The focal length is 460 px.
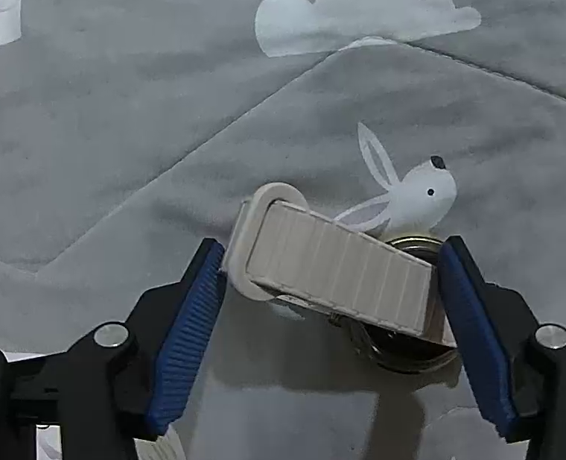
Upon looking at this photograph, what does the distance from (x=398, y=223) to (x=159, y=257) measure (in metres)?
0.076

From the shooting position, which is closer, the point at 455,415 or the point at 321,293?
the point at 321,293

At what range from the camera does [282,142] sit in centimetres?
14.3

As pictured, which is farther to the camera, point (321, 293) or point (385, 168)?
point (385, 168)

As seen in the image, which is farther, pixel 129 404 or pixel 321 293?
pixel 321 293

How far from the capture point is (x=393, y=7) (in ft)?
0.471

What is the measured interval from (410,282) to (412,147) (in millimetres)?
52

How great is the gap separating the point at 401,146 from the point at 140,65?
9.0 centimetres

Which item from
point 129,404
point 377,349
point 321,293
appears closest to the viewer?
point 129,404

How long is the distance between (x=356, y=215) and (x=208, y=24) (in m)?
0.080

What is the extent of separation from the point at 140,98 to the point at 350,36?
0.241 ft

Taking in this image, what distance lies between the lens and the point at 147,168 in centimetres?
14.1

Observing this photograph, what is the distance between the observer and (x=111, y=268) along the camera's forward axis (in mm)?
141

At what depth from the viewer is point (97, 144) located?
14.1 cm

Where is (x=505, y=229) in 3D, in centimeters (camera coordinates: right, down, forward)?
(7.5, 0.2, 14.5)

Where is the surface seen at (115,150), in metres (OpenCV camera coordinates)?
(-0.055, -0.024, 0.141)

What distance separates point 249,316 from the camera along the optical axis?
0.141 m

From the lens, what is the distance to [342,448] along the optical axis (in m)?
0.142

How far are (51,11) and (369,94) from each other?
119mm

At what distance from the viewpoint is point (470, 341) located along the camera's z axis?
0.083m

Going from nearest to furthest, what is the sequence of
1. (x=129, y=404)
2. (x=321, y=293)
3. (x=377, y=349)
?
(x=129, y=404) < (x=321, y=293) < (x=377, y=349)

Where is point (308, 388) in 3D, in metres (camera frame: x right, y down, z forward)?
(0.007, 0.051, 0.142)

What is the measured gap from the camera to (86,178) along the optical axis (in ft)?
0.462
